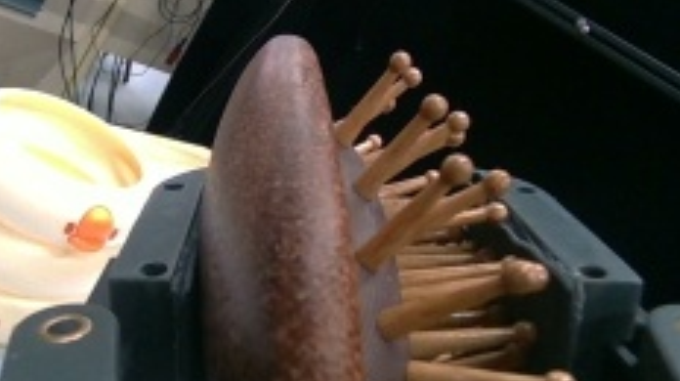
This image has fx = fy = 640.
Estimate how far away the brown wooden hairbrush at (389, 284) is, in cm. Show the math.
Actual size ≈ 4.5 cm
Edges: (203, 287), (546, 282)
Size in the image = sqrt((546 - 203)^2 + (287 - 282)^2) = 343 px
Depth = focal length * actual size / size in the image = 640 * 4.5 / 343 = 8.4 cm
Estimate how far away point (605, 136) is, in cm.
119.7
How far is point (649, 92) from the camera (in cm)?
114.4
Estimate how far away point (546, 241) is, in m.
0.09
